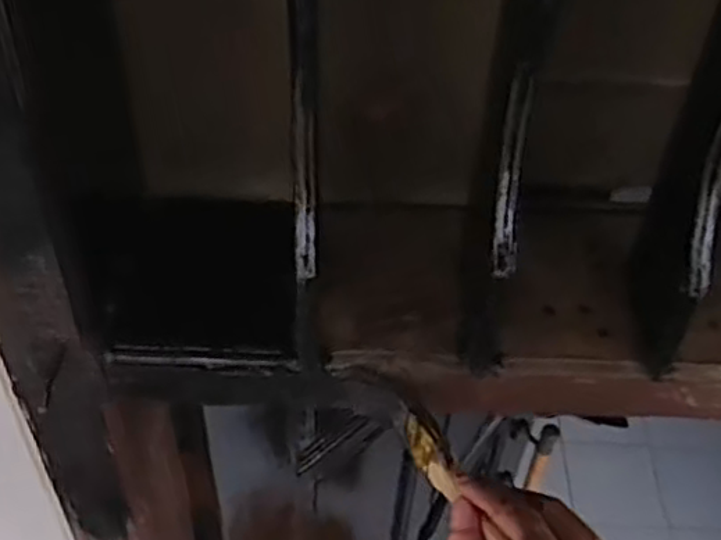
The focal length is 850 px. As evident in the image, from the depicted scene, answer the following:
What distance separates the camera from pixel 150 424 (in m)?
0.63

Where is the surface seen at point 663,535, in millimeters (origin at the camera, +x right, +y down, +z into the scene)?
(786, 688, 2216)

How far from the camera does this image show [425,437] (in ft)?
1.49

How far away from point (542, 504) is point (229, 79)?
0.32 meters

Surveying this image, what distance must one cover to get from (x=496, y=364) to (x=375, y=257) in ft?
0.36

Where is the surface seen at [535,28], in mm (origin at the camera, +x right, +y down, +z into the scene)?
(77, -106, 367)

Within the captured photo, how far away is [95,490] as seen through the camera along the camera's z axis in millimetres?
572

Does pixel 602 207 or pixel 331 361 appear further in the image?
pixel 602 207

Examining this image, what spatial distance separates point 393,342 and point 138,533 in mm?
267

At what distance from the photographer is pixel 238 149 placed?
1.829 feet

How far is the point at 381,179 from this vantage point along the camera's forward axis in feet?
1.76

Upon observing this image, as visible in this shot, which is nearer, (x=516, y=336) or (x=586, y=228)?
(x=516, y=336)

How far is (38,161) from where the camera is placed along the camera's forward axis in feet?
1.26

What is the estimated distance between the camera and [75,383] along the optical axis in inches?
19.25

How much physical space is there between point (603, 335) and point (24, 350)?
0.33m

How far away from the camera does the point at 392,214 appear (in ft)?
1.78

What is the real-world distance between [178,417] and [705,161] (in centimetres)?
49.6

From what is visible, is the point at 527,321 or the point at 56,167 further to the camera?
the point at 527,321

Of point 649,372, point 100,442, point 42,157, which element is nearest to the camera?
point 42,157

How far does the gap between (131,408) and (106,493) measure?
0.202ft

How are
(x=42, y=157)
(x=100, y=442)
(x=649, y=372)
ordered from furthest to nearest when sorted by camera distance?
(x=100, y=442), (x=649, y=372), (x=42, y=157)

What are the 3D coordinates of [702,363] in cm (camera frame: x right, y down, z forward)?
(19.3, 5.3, 48.0)

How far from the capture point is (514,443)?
151.4cm
